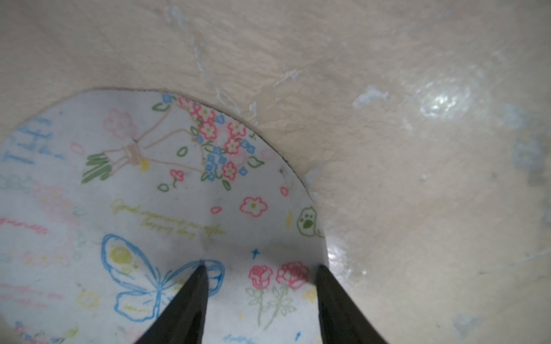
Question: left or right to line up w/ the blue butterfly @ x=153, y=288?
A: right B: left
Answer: B: left

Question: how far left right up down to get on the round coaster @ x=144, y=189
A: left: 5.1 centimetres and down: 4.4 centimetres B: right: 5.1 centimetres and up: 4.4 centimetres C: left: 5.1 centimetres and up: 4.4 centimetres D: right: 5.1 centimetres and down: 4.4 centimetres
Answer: C: left: 5.1 centimetres and up: 4.4 centimetres

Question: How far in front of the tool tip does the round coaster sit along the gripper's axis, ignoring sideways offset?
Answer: 0.5 centimetres

